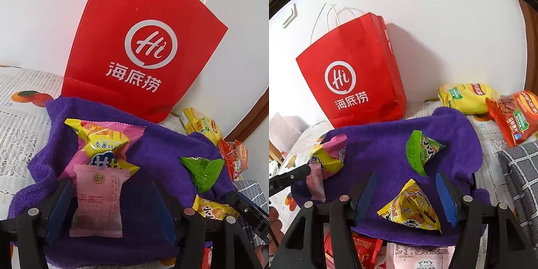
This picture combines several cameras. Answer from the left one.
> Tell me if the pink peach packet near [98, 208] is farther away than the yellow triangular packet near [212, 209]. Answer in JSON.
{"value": false}
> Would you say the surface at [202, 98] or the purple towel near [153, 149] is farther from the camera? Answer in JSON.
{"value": "surface at [202, 98]"}
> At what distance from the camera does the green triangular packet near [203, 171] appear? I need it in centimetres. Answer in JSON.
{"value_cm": 24.3}
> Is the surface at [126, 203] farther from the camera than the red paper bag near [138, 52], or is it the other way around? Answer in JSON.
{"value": "red paper bag near [138, 52]"}
